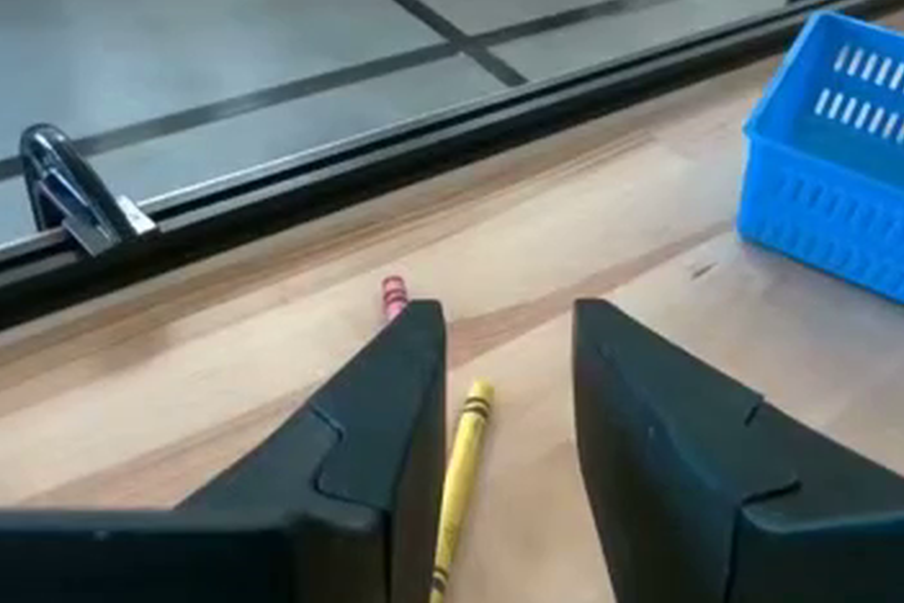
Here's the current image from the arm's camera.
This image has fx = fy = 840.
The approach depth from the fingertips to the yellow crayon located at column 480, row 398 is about 0.146 m.
